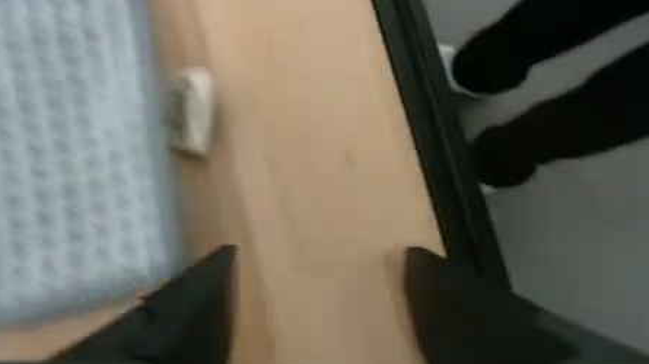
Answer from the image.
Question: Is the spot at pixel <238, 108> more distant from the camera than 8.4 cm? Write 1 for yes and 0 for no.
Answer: 1

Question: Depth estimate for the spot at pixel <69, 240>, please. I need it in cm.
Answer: It's about 12.8 cm away.

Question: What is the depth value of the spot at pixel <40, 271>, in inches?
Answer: It's roughly 4.9 in from the lens.

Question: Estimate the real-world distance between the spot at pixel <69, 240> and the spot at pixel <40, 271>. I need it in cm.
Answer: Somewhere around 1.1 cm.

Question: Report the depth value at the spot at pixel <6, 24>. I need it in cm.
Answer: The camera is 13.4 cm from the spot at pixel <6, 24>.

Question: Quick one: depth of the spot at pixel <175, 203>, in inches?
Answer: Somewhere near 5.5 in.

